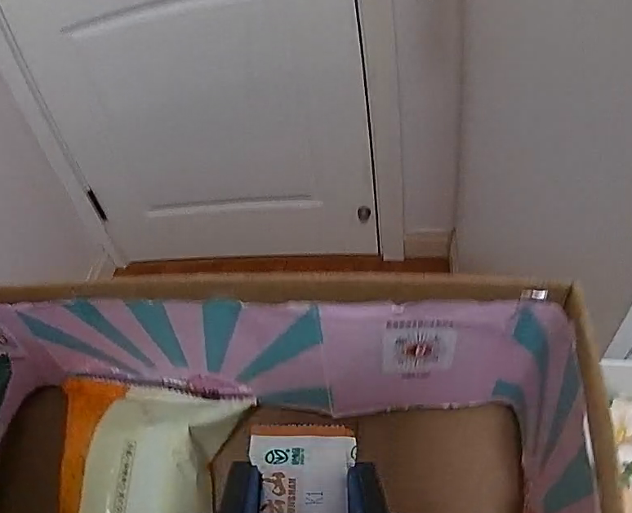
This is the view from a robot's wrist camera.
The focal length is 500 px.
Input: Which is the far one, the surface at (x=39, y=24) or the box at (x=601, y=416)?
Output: The surface at (x=39, y=24).
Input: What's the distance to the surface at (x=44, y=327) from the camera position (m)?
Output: Roughly 0.221 meters.
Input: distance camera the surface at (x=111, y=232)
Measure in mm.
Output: Roughly 1376 millimeters.
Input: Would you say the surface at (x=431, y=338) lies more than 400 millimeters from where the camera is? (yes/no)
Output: No.
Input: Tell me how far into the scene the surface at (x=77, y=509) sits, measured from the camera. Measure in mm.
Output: Roughly 183 millimeters.
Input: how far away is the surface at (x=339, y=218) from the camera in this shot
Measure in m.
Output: Roughly 1.277 meters.
